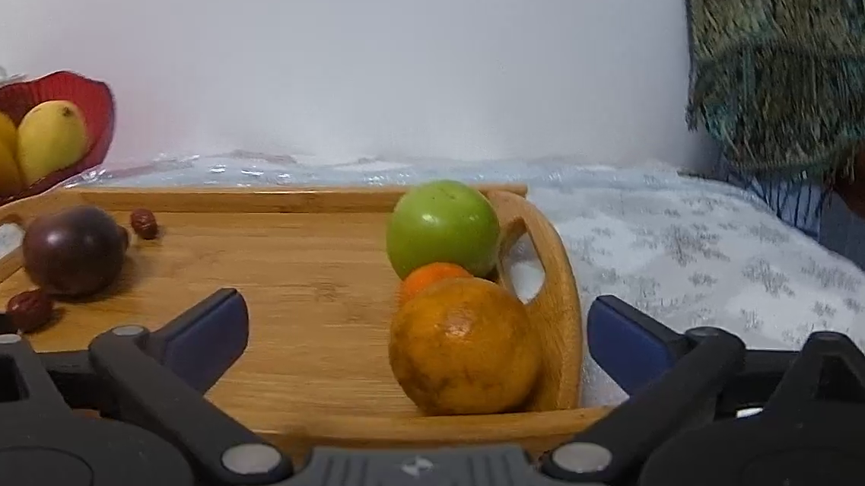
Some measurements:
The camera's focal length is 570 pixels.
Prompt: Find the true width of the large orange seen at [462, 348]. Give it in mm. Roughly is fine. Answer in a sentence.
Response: The large orange seen at [462, 348] is approximately 50 mm in width.

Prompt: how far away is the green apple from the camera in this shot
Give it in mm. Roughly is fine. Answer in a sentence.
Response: In camera coordinates, the green apple has a depth of 270 mm.

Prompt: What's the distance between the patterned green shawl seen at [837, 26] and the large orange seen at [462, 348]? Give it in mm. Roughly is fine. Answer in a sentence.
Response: The Euclidean distance from the patterned green shawl seen at [837, 26] to the large orange seen at [462, 348] measures 684 mm.

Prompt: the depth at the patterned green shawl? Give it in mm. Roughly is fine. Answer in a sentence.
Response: Looking through the camera, the patterned green shawl is about 560 mm away.

